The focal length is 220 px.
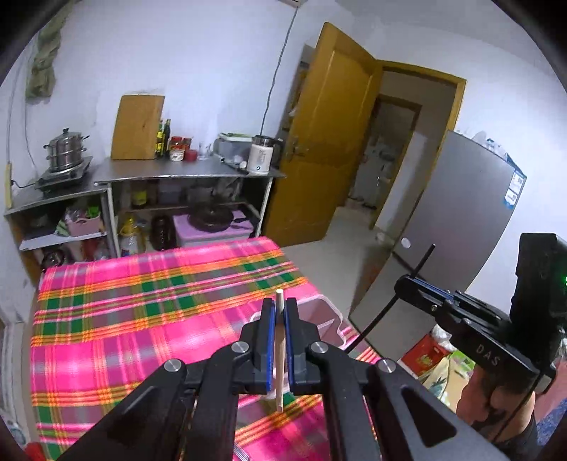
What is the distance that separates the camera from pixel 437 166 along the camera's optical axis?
0.846 meters

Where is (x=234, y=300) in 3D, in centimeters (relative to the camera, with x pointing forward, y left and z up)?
(49.4, 11.0, -12.3)

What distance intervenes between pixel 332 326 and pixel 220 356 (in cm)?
32.7

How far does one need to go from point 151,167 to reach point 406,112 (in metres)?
3.441

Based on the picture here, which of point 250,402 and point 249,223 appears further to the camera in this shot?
point 249,223

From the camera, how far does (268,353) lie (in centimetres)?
7.8

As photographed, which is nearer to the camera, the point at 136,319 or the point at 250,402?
the point at 250,402

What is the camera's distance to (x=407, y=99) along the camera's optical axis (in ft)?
6.888

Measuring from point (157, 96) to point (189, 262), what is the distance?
1212mm

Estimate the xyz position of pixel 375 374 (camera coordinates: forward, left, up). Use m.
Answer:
(0.062, -0.033, -0.044)

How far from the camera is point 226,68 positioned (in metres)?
1.113

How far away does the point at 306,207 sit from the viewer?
1.907 m

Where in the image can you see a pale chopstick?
(280, 355)

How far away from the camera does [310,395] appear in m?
0.341

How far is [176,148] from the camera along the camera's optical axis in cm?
122.7

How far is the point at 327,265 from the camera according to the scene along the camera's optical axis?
2008mm

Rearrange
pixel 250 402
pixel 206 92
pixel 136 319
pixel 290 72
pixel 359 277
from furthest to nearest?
pixel 359 277
pixel 290 72
pixel 206 92
pixel 136 319
pixel 250 402

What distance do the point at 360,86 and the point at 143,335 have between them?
80.83 inches
